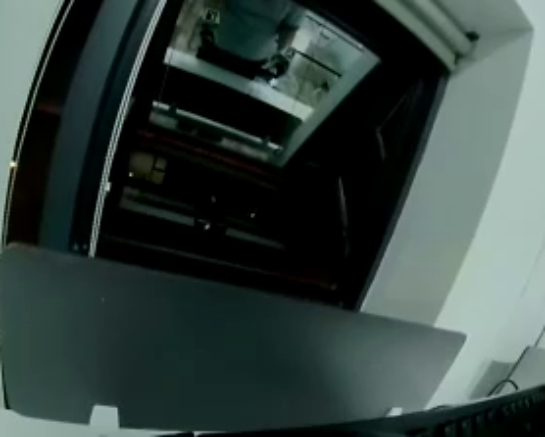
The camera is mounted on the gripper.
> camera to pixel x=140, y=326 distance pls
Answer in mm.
around 311 mm
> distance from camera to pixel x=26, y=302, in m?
around 0.262 m
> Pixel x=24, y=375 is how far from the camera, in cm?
around 26.7 cm
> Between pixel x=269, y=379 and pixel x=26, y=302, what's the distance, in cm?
around 33.0 cm
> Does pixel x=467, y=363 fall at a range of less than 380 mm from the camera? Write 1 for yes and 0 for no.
0
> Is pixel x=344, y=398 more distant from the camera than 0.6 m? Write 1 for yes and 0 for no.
0
